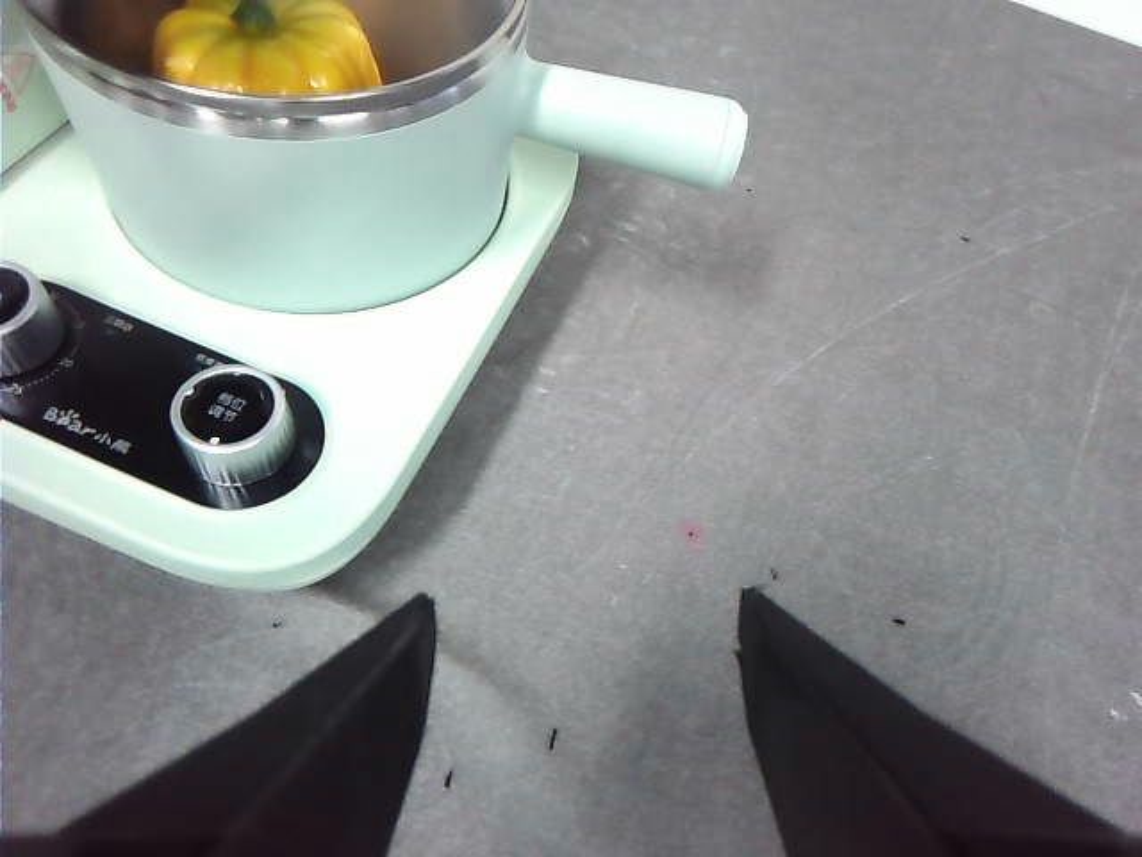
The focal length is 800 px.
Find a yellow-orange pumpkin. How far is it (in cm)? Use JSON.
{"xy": [270, 45], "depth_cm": 28.8}
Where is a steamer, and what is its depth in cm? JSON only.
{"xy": [302, 216], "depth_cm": 25.4}
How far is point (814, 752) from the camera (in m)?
0.090
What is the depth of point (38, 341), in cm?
25.7
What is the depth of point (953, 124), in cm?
52.0
